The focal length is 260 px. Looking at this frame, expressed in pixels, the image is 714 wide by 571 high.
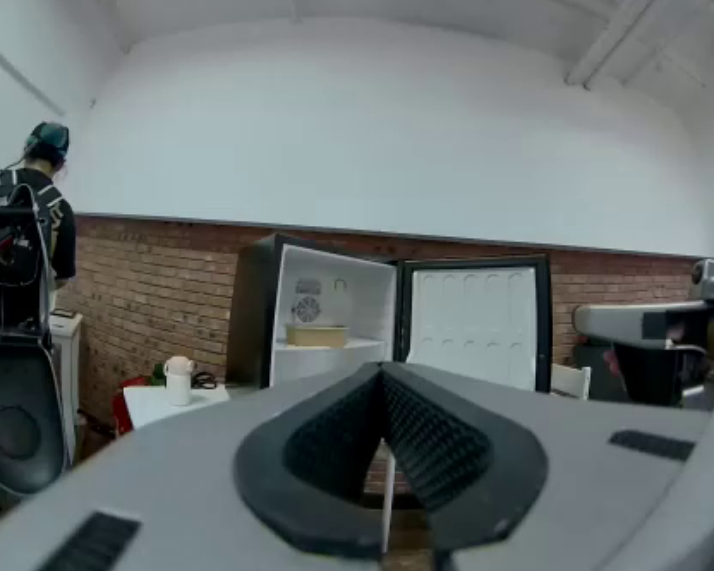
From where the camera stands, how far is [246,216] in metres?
1.21

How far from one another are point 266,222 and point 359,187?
48.7 centimetres

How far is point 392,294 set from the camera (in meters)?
0.80

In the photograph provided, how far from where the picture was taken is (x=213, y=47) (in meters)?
1.27

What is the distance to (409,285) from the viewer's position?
75.6 cm

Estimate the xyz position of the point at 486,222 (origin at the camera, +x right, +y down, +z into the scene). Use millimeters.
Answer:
(654, -302, 1182)

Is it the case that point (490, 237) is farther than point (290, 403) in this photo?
Yes

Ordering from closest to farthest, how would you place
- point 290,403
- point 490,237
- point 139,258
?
point 290,403 < point 490,237 < point 139,258

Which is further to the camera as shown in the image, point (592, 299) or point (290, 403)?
point (592, 299)

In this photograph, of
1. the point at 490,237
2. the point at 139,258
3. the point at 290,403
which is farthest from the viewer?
the point at 139,258

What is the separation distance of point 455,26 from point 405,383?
233.0 cm

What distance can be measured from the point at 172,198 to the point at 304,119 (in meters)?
0.87

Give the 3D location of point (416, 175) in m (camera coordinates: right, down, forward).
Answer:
(0.299, -0.548, 1.197)

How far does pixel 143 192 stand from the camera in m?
1.23

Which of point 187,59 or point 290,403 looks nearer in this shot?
point 290,403

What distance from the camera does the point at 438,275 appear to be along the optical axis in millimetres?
719

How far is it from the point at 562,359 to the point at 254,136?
210.9cm

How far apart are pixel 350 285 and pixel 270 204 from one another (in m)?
0.62

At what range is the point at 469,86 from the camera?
3.996 ft

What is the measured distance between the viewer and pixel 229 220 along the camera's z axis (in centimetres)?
121.0

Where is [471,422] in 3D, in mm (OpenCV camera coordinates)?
(29, 38, 64)

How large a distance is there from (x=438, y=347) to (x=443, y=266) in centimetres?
22.6

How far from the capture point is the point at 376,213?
119.4cm
